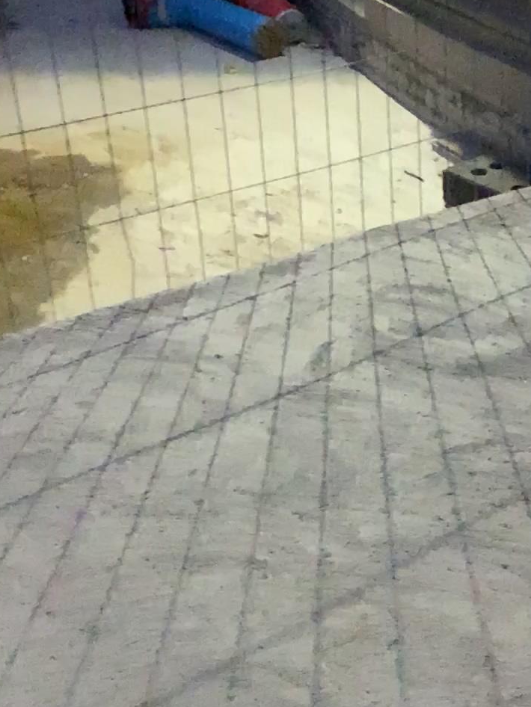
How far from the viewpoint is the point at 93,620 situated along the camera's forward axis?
7.09ft

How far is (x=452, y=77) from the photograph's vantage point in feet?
11.6

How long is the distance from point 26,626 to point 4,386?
865 millimetres

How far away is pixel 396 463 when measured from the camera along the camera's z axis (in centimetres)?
246

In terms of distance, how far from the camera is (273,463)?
99.0 inches

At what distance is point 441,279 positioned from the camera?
10.3 ft

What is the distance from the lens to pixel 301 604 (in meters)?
2.14

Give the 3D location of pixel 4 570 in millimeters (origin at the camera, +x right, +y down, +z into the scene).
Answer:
(-480, 398, 2301)

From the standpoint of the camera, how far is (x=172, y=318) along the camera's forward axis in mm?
3101

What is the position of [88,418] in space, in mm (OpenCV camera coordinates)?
(-395, 145, 2742)

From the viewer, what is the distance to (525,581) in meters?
2.12

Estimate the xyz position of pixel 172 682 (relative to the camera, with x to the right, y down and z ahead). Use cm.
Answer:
(-15, 53, 201)

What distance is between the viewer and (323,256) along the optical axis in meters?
3.35
